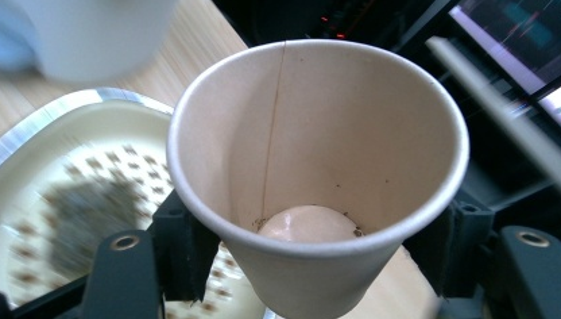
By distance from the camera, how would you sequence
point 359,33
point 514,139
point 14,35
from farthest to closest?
point 359,33, point 514,139, point 14,35

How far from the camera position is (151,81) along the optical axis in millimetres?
372

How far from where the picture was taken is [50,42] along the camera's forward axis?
264 mm

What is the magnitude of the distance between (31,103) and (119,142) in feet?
0.555

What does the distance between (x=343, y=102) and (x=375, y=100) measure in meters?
0.011

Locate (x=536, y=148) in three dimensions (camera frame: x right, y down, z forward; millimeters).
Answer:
(1102, -49, 1245)

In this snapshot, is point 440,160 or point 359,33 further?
point 359,33

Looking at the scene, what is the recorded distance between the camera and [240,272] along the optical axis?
177 mm

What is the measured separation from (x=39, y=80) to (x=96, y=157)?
7.84 inches

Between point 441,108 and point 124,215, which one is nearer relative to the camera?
point 441,108

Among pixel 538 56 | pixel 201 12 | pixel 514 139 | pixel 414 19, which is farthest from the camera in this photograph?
pixel 414 19

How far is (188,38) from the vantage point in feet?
1.533

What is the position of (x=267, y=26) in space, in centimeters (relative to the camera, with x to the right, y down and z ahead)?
(-7.5, -79.0, 173.8)

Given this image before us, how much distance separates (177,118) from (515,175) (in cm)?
218.2

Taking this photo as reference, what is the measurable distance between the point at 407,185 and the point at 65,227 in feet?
0.504

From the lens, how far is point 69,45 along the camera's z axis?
269 mm

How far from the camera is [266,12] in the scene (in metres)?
1.702

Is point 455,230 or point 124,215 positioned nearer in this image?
point 455,230

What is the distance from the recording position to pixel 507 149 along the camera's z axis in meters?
1.710

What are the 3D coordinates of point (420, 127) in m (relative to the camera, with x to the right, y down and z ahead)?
(0.037, -0.008, 0.078)

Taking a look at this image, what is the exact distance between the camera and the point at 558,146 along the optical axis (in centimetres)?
149.7

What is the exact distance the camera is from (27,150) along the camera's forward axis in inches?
5.33

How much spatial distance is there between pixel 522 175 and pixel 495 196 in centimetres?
18.7
